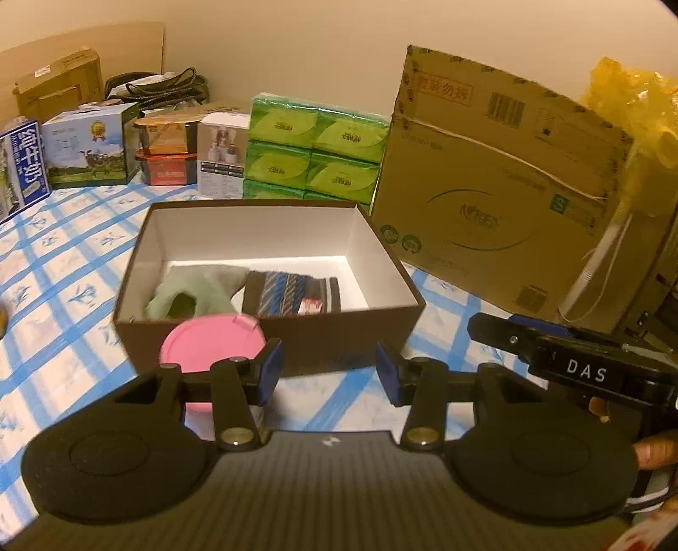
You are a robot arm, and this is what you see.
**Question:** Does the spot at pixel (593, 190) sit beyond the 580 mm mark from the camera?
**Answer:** no

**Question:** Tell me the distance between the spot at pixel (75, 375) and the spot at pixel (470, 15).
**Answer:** 1210 mm

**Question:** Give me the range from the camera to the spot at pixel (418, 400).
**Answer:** 76 mm

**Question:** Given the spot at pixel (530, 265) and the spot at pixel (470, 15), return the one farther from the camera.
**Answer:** the spot at pixel (470, 15)

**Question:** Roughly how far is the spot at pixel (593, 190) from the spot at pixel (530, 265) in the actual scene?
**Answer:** 173 mm

